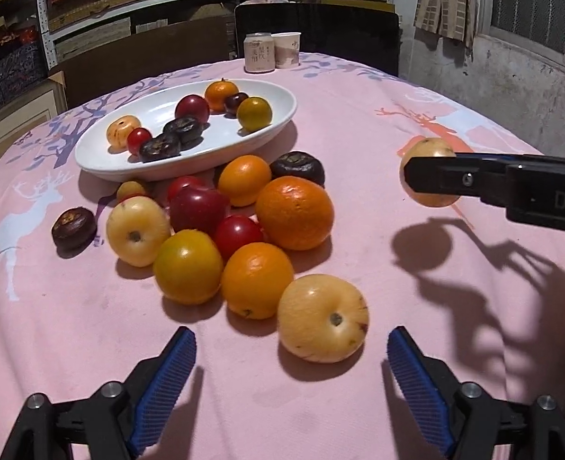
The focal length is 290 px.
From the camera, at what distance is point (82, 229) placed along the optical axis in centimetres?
18.5

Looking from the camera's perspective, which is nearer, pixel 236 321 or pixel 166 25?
pixel 236 321

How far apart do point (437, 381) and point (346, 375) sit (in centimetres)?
5.4

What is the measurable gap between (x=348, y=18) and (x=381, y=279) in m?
1.674

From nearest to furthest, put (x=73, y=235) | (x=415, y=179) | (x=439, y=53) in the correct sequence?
(x=415, y=179) → (x=73, y=235) → (x=439, y=53)

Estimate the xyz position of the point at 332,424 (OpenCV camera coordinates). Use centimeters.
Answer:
(2.0, 8.0, 10.1)

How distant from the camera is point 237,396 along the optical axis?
0.113 metres

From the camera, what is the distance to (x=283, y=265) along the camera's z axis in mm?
138

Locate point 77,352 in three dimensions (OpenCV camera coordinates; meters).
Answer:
(-0.118, 0.066, 0.125)

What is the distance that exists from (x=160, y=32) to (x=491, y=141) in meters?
1.411

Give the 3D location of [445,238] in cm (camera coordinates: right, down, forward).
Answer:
(11.4, 0.4, 18.1)

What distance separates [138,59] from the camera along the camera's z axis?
109.0 cm

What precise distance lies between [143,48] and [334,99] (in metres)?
1.200

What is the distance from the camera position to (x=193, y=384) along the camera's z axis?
0.385ft

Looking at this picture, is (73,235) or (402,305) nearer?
(402,305)

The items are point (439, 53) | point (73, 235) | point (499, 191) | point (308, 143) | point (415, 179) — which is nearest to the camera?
point (499, 191)

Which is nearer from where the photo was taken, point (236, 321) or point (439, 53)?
point (236, 321)

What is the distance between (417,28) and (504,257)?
72.74 inches

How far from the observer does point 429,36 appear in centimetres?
128.3

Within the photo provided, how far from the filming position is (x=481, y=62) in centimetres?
107.4

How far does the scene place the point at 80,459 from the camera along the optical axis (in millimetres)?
74

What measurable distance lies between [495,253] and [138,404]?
221mm

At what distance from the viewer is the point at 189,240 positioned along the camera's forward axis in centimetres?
14.1
